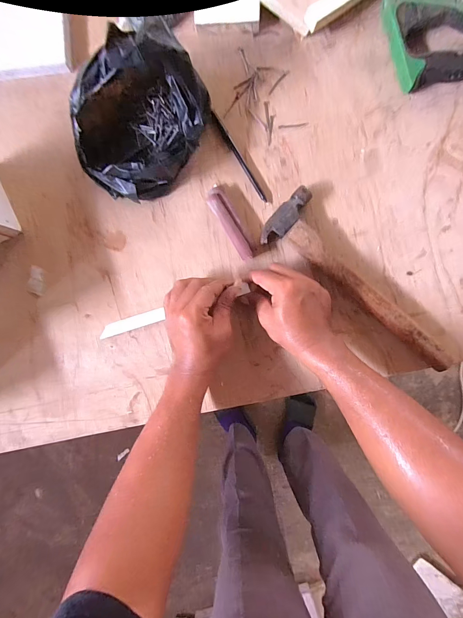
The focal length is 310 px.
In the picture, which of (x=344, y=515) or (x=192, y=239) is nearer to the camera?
(x=192, y=239)

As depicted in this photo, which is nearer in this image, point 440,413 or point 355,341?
point 355,341

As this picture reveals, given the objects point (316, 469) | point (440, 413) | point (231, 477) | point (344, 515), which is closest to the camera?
point (344, 515)

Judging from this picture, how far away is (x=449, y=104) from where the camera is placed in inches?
16.27

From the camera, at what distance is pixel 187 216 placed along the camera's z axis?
44.3 centimetres

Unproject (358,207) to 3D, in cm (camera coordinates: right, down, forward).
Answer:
(17.9, -14.2, 43.2)

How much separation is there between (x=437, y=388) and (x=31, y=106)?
4.396 feet

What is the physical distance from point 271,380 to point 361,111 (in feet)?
1.299

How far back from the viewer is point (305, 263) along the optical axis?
1.425ft

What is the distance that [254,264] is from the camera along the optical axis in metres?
0.441

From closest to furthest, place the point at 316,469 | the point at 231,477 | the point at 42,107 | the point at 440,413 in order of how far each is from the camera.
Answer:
the point at 42,107 → the point at 316,469 → the point at 231,477 → the point at 440,413

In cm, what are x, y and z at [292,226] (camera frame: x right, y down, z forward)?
(8.1, -11.1, 41.1)

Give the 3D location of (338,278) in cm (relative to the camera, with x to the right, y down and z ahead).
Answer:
(14.4, -4.1, 41.2)

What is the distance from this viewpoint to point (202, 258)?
1.461 feet

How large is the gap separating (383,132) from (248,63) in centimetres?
21.2

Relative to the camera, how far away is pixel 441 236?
0.420 meters

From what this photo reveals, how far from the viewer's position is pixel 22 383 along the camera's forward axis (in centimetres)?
46.0

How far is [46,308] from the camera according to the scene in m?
0.459

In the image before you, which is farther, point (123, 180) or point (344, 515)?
point (344, 515)

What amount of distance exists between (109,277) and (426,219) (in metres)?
0.454

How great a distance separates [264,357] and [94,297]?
264mm

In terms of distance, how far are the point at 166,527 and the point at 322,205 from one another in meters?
0.435

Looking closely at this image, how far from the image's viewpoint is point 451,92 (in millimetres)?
412
